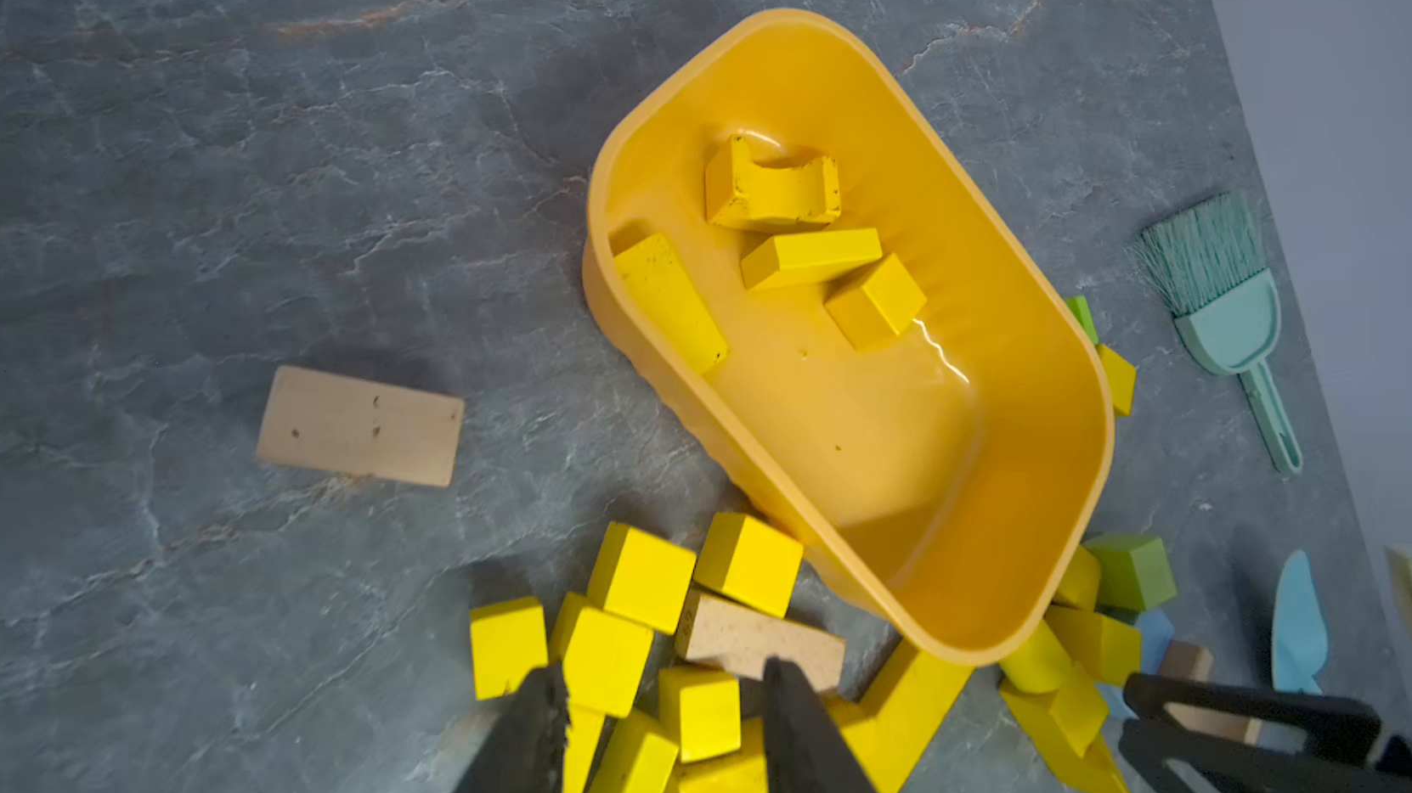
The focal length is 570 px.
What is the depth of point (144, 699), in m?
0.185
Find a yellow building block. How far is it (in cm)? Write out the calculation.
Position in the image: (749, 557)
Edge pixels: (704, 543), (795, 580)
Span in the image = sqrt((795 - 704)^2 + (580 - 543)^2) = 98 px
Real span ≈ 3.9 cm
Distance from the camera = focal length * real span / span in the image = 570 * 3.9 / 98 = 22.7 cm
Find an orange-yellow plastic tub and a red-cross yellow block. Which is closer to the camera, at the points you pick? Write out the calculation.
Orange-yellow plastic tub: at (925, 454), depth ≈ 30.1 cm
Red-cross yellow block: at (505, 627), depth ≈ 20.0 cm
Comparison: 20.0 < 30.1
Answer: red-cross yellow block
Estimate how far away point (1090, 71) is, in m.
0.413
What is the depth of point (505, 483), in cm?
23.2
